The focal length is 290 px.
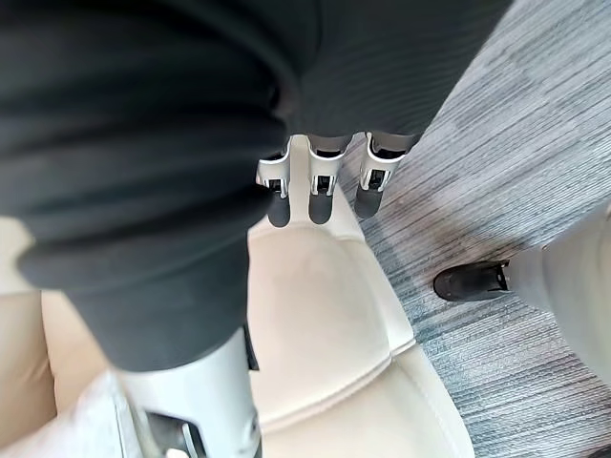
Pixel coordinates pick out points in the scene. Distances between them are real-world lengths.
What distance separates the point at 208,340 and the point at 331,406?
258 millimetres

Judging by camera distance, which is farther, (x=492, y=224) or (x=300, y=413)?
(x=492, y=224)

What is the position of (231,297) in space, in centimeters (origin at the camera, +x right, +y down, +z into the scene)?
(-1.5, 1.3, 6.6)

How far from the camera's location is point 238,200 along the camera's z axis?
61 mm

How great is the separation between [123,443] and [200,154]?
1.392 feet

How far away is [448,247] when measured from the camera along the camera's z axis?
0.581 m

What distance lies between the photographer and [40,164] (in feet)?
0.138

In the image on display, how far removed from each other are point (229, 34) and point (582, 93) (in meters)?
0.709

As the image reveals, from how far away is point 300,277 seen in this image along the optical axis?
13.17 inches

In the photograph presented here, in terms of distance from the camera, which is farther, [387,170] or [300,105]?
[387,170]

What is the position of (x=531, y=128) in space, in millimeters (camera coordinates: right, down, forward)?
(424, -206, 524)

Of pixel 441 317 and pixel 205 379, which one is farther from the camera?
pixel 441 317

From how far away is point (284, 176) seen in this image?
0.142 metres

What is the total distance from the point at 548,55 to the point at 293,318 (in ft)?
2.133

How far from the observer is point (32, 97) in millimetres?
38

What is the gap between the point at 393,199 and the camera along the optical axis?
2.080 ft

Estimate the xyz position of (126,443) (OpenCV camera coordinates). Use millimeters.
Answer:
(-200, 235, 338)

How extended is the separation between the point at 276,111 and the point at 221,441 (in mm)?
85

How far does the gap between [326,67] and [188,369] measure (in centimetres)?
7.3

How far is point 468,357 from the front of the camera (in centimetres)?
56.6

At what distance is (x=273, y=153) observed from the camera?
0.214 ft

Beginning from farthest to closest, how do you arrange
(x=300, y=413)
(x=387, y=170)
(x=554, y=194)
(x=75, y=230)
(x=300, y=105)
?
(x=554, y=194)
(x=300, y=413)
(x=387, y=170)
(x=300, y=105)
(x=75, y=230)

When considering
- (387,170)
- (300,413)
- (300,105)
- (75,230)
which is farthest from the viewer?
(300,413)
